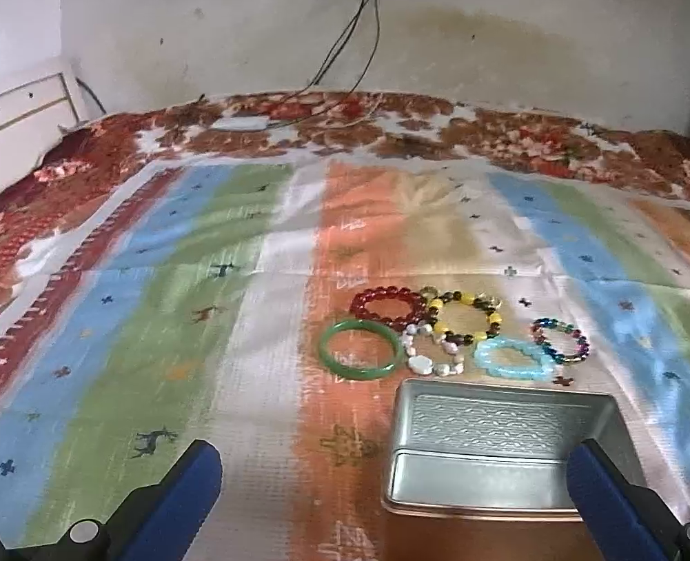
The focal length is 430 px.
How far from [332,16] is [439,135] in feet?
1.505

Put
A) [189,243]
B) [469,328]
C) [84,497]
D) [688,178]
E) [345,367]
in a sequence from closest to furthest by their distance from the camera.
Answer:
[84,497] → [345,367] → [469,328] → [189,243] → [688,178]

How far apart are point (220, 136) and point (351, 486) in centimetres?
90.7

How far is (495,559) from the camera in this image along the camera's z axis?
0.591 feet

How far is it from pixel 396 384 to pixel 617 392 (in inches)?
7.96

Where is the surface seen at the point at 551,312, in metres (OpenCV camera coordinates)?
(0.223, 0.032, 0.421)

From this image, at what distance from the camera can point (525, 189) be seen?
0.765 m

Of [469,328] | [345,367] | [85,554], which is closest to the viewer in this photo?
[85,554]

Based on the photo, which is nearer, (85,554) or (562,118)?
(85,554)

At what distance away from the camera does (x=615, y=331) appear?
0.395 meters

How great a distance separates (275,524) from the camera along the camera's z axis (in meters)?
0.221

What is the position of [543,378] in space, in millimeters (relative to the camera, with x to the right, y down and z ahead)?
(175, 85, 338)

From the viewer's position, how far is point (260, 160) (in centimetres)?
83.1

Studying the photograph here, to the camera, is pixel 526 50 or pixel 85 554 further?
pixel 526 50

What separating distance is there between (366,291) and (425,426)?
201mm

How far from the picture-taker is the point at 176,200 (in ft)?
2.197

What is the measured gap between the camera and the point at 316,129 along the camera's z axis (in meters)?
0.982

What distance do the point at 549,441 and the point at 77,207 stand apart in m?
0.790

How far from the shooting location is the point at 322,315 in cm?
41.4

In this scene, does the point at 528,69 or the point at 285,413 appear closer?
the point at 285,413

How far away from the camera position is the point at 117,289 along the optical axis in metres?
0.448

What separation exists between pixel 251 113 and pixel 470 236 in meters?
0.757

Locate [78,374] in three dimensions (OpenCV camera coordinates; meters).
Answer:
(-0.248, 0.077, 0.328)
